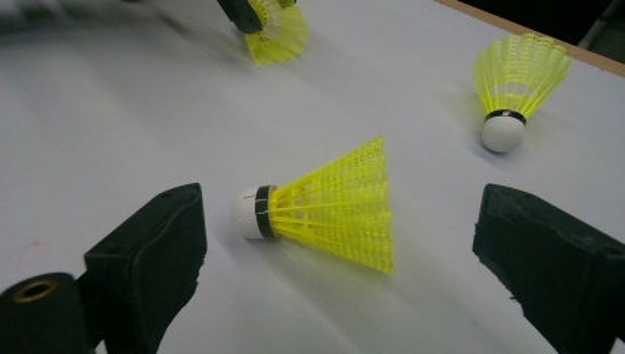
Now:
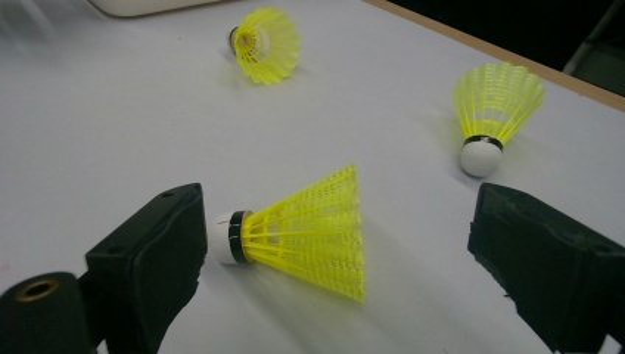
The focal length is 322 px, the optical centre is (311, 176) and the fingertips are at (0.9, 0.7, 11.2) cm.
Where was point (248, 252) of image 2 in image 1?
[274, 226]
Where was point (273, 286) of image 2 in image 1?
[299, 261]
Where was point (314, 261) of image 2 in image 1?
[343, 233]
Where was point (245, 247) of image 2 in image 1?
[272, 220]
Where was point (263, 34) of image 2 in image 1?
[272, 13]
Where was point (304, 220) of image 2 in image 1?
[333, 192]
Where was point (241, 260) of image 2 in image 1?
[266, 234]
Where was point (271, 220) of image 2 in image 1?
[298, 194]
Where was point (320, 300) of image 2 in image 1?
[347, 273]
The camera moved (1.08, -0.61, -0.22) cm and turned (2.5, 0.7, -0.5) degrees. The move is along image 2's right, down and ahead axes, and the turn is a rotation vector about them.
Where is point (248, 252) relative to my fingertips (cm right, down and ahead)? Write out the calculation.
Same point in image 1: (274, 226)
Lens distortion: small
With the camera's turn undone = (274, 226) rotated by (-2.5, -0.7, 0.5) degrees = (269, 240)
Parallax in x = 269 − 248 = 21 px
Pixels from centre = 269 − 311 = -42 px
Depth = (focal length × move right − pixels from centre × move ahead) ÷ parallax = (322 × 1.08 − (-42) × (-0.22)) ÷ 21 = (347.76 − 9.24) ÷ 21 = 338.52 ÷ 21 = 16.1 cm
Right of the camera = (x − centre x) × depth ÷ focal length = (248 − 311) × 16.1 ÷ 322 = -3.2 cm
Down from the camera = (y − centre y) × depth ÷ focal length = (252 − 176) × 16.1 ÷ 322 = 3.8 cm
From the fingertips = (right, down, depth) − fingertips = (-3.2, 3.8, 16.1) − (0.9, 0.7, 11.2) = (-4.1, 3.1, 4.9) cm
Between the fingers? no
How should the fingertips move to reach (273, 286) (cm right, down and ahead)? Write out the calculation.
Same point in image 1: (299, 261)
Lens distortion: small
With the camera's turn undone = (299, 261) rotated by (-2.5, -0.7, 0.5) degrees = (294, 276)
Parallax in x = 294 − 273 = 21 px
Pixels from centre = 294 − 311 = -17 px
Depth = (focal length × move right − pixels from centre × move ahead) ÷ parallax = (322 × 1.08 − (-17) × (-0.22)) ÷ 21 = (347.76 − 3.74) ÷ 21 = 344.02 ÷ 21 = 16.4 cm
Right of the camera = (x − centre x) × depth ÷ focal length = (273 − 311) × 16.4 ÷ 322 = -1.9 cm
Down from the camera = (y − centre y) × depth ÷ focal length = (286 − 176) × 16.4 ÷ 322 = 5.6 cm
From the fingertips = (right, down, depth) − fingertips = (-1.9, 5.6, 16.4) − (0.9, 0.7, 11.2) = (-2.8, 4.9, 5.2) cm
Between the fingers? no
